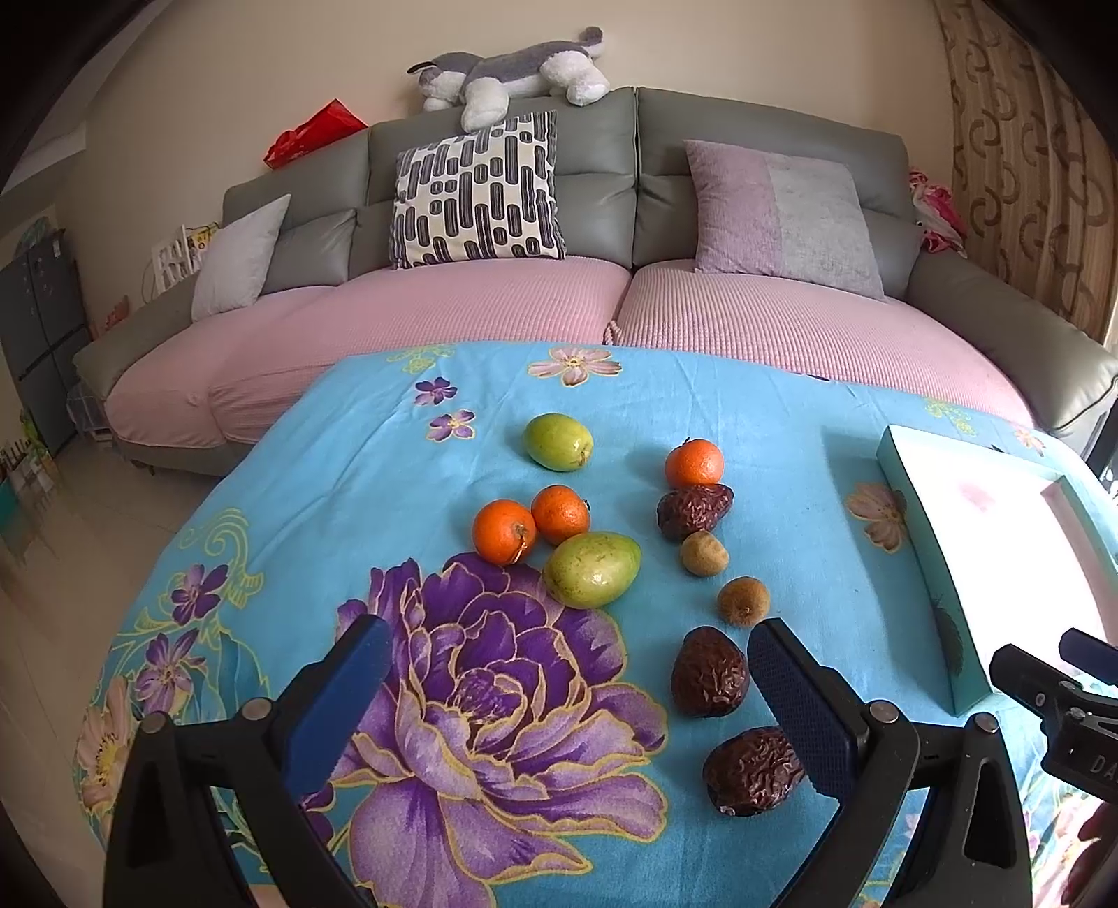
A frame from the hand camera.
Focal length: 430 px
How wide do my fingers need to spread to hold the large green fruit at x=592, y=568? (in cm) Round it.
~5 cm
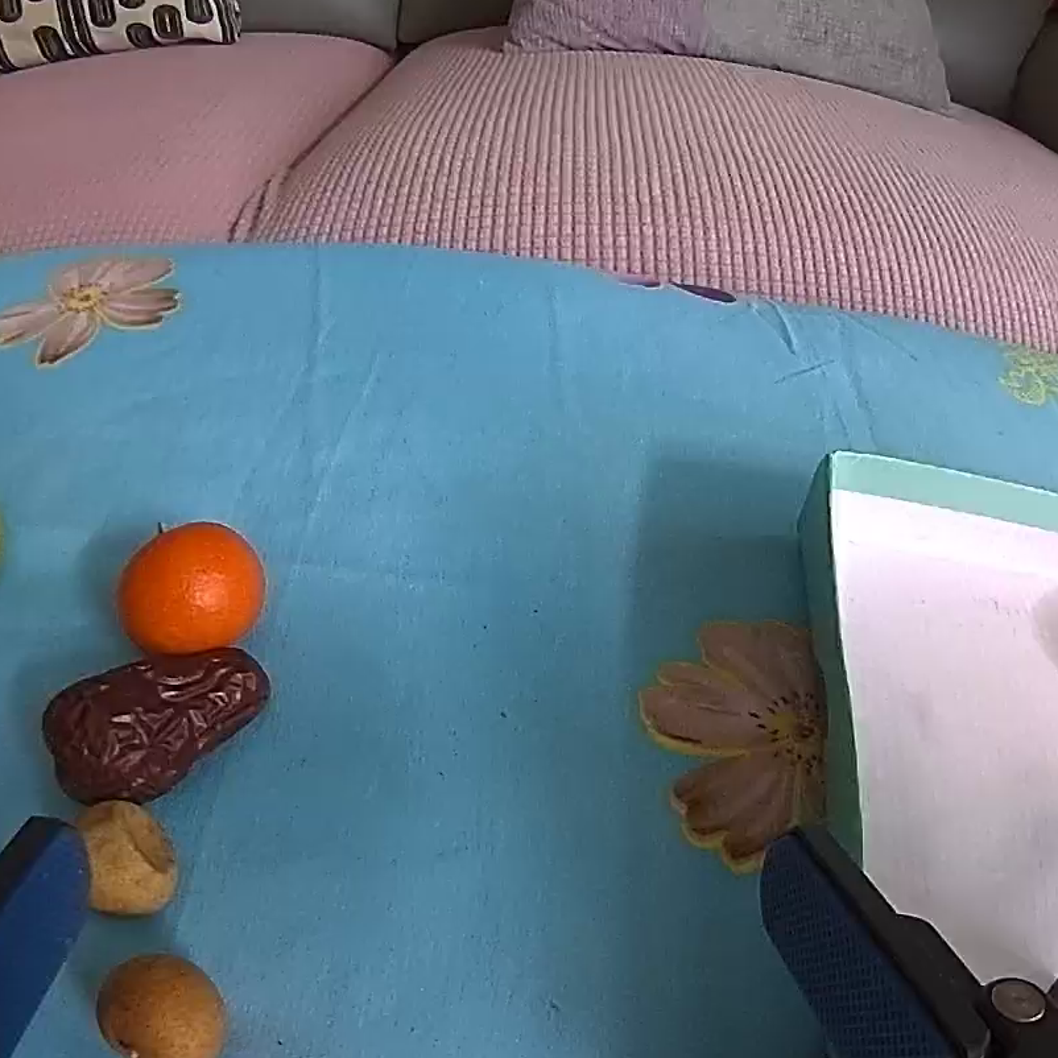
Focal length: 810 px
How wide do my fingers need to spread to hold the date at x=123, y=731? (in cm) Round it.
~3 cm
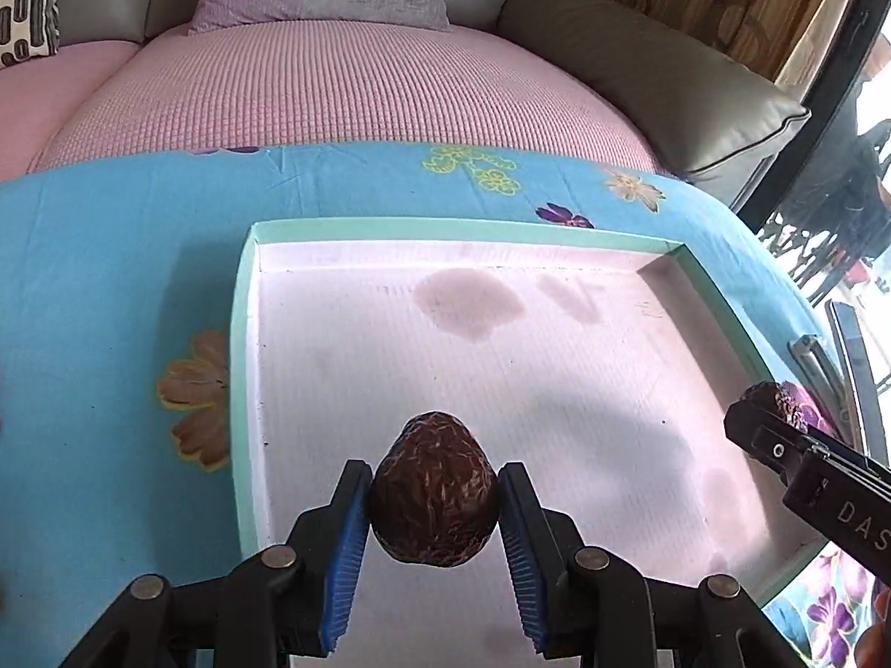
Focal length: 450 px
How wide do my fingers need to spread to hold the wrinkled dark date at x=436, y=484? (in cm) Round it.
~3 cm
